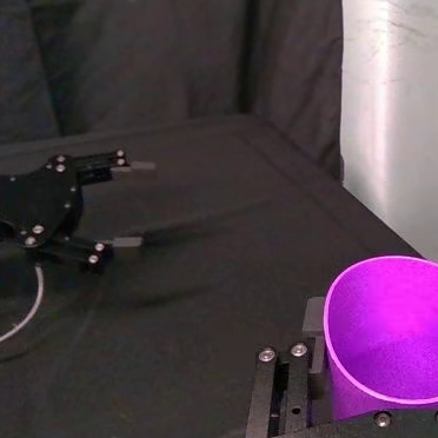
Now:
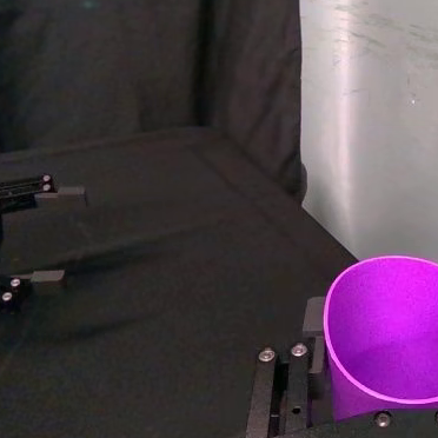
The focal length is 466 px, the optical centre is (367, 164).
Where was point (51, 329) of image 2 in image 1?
[121, 297]
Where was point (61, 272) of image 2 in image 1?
[139, 239]
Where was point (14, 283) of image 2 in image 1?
[98, 247]
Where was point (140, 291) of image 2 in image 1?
[200, 265]
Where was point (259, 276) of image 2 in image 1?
[310, 254]
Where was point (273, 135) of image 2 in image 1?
[314, 124]
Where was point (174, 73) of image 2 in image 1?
[221, 62]
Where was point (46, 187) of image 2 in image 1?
[120, 162]
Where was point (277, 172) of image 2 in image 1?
[317, 160]
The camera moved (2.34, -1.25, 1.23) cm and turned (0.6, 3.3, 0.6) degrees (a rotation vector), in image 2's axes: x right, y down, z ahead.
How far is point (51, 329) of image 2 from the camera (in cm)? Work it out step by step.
Match in image 1: (121, 297)
Lens distortion: too large to triangulate
Depth by eye ≈ 38.9 cm
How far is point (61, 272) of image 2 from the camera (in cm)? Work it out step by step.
Match in image 1: (139, 239)
Lens distortion: small
Corrected for the turn = (139, 239) rotated by (-0.6, -3.3, -0.6) degrees = (105, 249)
Disparity in x = 105 − 61 = 44 px
Pixels from centre = 105 − 367 = -262 px
Depth = (focal length × move right − pixels from centre × move ahead) / disparity = (466 × 2.34 − (-262) × 1.23) / 44 = (1090.44 − (-322.26)) / 44 = 1412.7 / 44 = 32.1 cm
